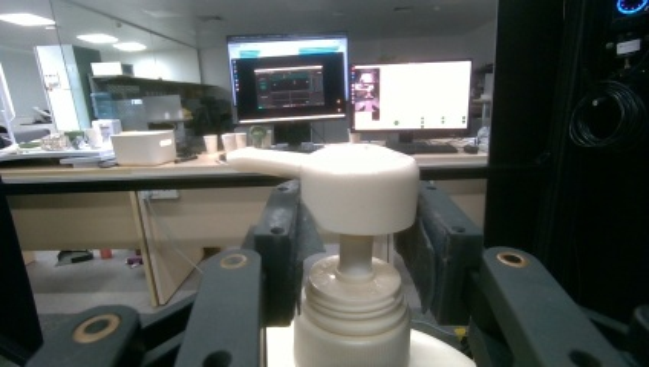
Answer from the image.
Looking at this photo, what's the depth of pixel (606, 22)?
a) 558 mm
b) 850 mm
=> b)
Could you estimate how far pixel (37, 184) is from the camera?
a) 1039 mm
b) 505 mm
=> a)
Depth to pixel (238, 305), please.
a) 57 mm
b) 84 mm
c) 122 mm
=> a)
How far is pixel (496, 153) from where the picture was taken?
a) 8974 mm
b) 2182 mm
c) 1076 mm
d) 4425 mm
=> c)
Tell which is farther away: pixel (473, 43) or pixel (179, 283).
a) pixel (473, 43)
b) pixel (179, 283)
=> a)
